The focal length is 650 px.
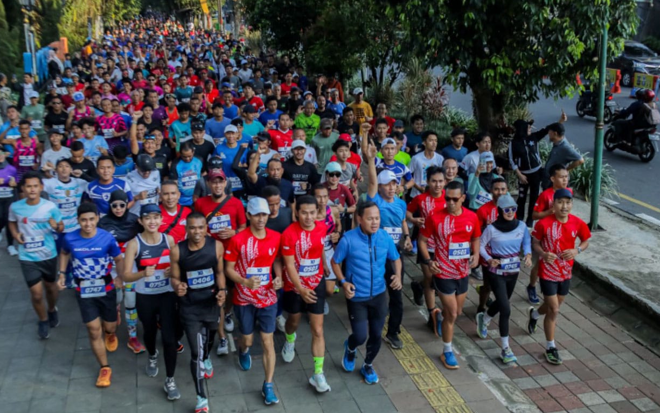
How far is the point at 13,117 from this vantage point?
34.2ft

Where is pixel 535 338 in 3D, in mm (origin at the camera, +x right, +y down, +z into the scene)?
(2305, 1479, 7337)

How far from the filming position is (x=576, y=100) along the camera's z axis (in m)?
23.3

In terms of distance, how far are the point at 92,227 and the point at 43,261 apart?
3.91ft

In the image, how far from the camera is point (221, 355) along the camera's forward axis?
22.3ft

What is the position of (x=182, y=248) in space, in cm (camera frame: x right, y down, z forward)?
(-128, 37, 570)

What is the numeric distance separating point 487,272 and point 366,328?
1.57m

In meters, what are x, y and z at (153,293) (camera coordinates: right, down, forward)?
(-1.59, 0.78, 5.89)

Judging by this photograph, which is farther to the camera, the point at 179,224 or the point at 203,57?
the point at 203,57

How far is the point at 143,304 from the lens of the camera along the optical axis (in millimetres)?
5896

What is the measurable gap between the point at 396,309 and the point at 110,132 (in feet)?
20.3

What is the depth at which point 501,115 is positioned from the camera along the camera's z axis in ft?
38.4

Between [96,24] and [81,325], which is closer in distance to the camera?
[81,325]

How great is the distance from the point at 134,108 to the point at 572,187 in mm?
7965

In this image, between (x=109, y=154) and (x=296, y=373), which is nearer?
(x=296, y=373)

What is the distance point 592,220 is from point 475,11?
368cm

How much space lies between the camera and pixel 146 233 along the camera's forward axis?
5.97m

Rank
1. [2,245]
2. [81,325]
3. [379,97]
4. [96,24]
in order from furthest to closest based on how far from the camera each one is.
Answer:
[96,24]
[379,97]
[2,245]
[81,325]

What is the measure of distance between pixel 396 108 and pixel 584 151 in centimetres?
482

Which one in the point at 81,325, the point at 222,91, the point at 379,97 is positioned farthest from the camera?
the point at 379,97

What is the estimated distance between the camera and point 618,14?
10035 mm

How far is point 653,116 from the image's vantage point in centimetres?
1417

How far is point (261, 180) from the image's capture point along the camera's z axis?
26.6 feet
